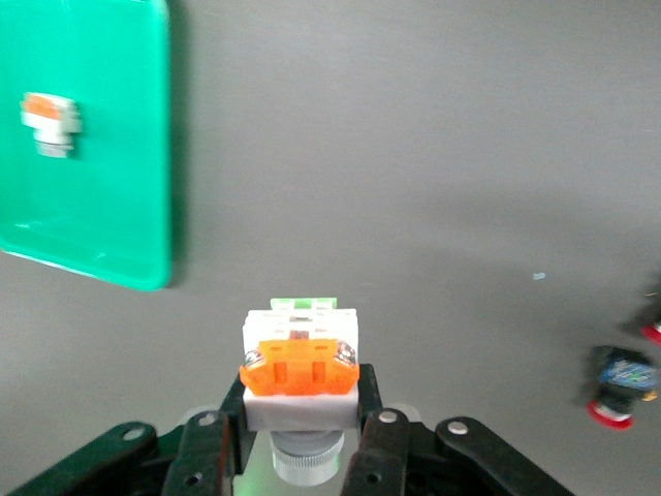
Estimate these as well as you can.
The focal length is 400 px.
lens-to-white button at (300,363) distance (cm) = 12.1
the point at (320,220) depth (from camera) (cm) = 42.4
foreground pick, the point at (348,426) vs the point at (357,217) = point at (348,426)
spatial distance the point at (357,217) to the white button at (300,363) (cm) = 30.1
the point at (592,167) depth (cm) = 34.4
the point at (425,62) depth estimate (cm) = 34.6
